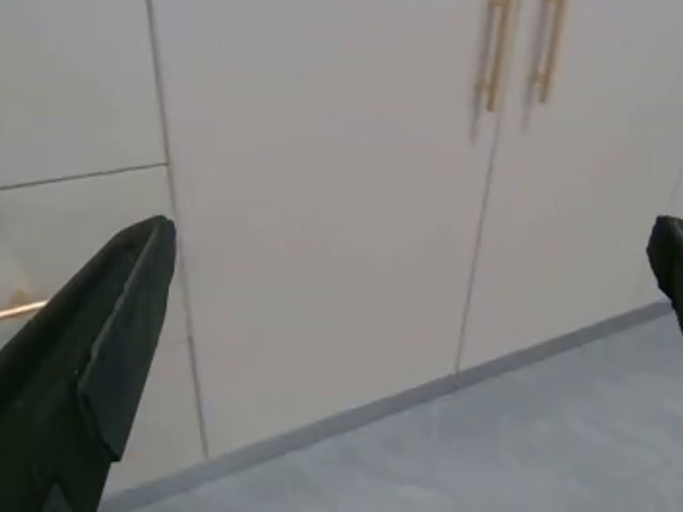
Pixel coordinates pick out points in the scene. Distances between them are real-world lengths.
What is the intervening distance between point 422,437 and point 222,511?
334mm

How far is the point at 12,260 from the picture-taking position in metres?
0.632

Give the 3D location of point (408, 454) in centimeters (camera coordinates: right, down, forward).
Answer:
(10.8, 31.8, 101.5)

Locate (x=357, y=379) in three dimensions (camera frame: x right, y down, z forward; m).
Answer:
(0.027, 0.193, 1.000)

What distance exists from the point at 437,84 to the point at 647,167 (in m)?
0.488

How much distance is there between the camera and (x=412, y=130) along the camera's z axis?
0.783 meters

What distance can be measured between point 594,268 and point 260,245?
67.1 centimetres

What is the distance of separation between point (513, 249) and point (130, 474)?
2.120 ft

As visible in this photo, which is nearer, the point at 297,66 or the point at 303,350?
the point at 297,66

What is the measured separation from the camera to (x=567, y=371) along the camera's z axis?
117.3 cm

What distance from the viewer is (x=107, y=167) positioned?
62.6 centimetres

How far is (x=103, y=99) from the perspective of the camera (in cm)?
59.0

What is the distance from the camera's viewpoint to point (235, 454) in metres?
0.973

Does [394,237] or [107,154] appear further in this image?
[394,237]

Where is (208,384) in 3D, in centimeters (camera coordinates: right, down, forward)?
(-17.5, 17.0, 84.9)

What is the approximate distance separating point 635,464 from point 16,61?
3.346ft

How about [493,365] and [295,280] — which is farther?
[493,365]

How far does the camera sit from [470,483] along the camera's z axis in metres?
0.976

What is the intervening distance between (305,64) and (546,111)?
372 mm

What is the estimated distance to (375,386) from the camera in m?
1.035

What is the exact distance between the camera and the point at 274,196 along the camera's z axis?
73.9cm
